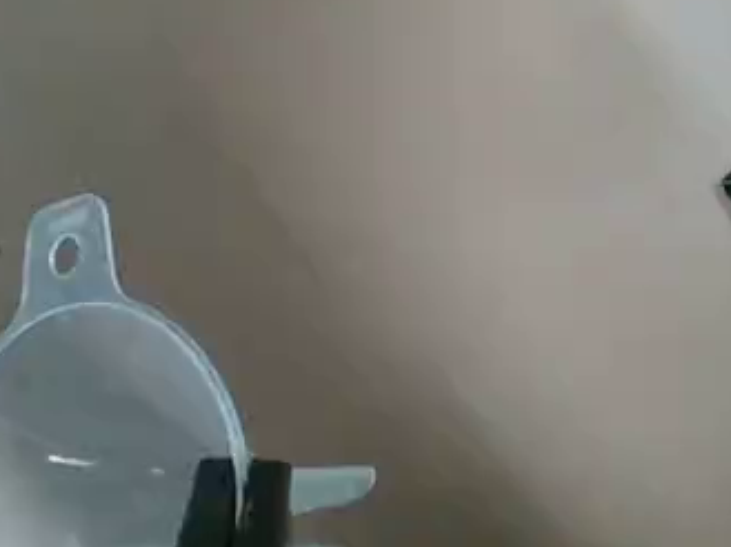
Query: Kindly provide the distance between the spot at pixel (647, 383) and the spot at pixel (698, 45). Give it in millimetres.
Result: approx. 181 mm
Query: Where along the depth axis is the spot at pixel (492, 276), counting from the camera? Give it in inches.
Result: approx. 17.1 in
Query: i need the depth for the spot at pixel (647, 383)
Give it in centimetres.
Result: approx. 46.1 cm
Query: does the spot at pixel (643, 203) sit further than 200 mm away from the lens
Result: yes
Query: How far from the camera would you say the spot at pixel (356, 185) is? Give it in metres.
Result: approx. 0.412 m
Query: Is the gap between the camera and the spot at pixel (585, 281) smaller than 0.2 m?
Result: no
